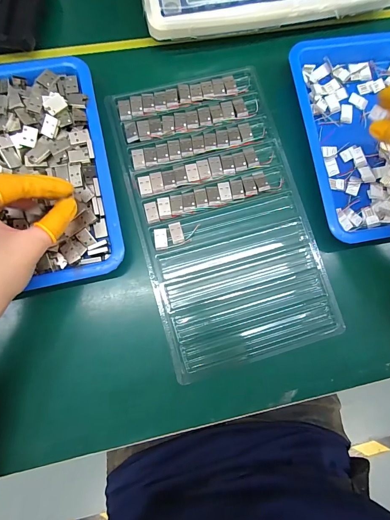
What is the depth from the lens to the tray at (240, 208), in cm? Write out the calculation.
Edges: (169, 85), (260, 360)
Actual size parallel to the image plane ≈ 28.7 cm
Size in pixels = sqrt((260 - 169)^2 + (360 - 85)^2) = 290 px
Focal length ≈ 300 px
Depth = focal length * actual size / size in pixels = 300 * 28.7 / 290 = 29.7 cm
